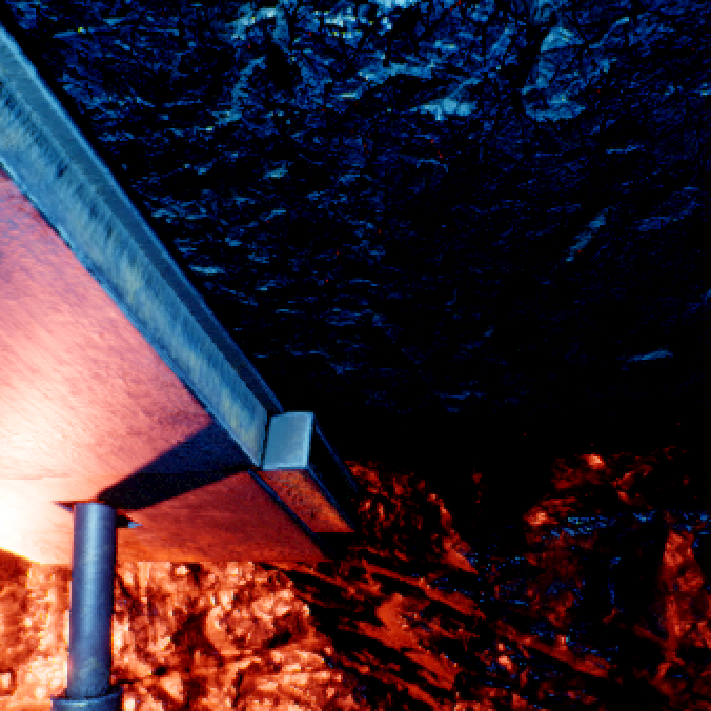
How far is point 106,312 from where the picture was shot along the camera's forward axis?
1.56 meters

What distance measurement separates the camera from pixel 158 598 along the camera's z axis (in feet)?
15.9

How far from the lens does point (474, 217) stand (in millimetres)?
1646

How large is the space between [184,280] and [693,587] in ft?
12.0

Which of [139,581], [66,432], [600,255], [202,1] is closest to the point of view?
[202,1]

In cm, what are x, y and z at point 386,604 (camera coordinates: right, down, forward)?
(22, 174, 457)

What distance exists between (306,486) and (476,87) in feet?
4.78

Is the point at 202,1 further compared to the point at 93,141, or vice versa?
the point at 93,141

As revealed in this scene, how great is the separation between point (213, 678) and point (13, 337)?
3.86 meters

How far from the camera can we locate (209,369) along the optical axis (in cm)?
191

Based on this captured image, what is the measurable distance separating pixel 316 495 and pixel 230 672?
9.83ft

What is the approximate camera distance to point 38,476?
238 centimetres

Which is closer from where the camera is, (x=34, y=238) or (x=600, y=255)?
(x=34, y=238)

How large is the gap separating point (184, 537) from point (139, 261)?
1.64 meters

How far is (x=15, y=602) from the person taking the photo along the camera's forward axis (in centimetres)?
507

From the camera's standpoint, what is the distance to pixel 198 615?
189 inches

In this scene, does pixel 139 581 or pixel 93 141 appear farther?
pixel 139 581

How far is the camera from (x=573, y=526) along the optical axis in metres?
4.18

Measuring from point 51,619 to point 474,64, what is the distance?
508 centimetres

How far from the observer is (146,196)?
163cm

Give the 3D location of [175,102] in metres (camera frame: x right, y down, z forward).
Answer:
(-0.37, -0.52, 1.43)

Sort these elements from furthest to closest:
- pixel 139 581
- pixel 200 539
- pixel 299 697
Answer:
pixel 139 581 → pixel 299 697 → pixel 200 539

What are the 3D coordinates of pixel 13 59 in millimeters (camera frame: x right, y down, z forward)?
(-603, -518, 1232)
